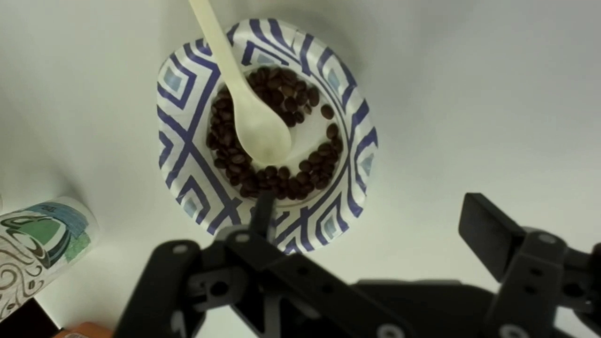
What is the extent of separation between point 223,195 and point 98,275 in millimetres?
203

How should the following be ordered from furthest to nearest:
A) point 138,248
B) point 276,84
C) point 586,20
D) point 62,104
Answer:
point 138,248
point 62,104
point 276,84
point 586,20

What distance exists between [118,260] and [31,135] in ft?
0.456

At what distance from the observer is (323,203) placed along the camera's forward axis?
23.3 cm

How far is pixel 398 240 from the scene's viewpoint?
0.789ft

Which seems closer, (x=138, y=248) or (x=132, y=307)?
(x=132, y=307)

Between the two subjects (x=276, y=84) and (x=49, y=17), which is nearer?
(x=276, y=84)

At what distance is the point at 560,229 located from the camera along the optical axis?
0.207 meters

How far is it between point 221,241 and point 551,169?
0.189m

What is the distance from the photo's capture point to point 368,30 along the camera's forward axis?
7.82 inches

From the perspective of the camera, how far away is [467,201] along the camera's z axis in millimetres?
155

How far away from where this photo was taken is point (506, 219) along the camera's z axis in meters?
0.132

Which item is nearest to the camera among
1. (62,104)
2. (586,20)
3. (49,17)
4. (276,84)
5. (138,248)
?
(586,20)

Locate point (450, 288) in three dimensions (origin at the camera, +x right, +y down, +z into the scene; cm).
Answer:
(4.1, 3.3, 9.6)

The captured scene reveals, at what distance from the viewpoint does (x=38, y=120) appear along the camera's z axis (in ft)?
0.998

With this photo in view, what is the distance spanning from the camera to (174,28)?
23.6 centimetres

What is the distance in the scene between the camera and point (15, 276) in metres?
0.252

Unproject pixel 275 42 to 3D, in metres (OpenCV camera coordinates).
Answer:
(-0.015, -0.070, 0.188)

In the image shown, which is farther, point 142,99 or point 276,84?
point 142,99

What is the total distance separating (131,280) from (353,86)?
0.976 feet

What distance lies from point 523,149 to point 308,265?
167 mm

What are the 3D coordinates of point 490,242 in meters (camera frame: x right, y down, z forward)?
(0.074, 0.029, 0.136)

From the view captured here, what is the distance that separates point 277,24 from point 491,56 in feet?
0.380
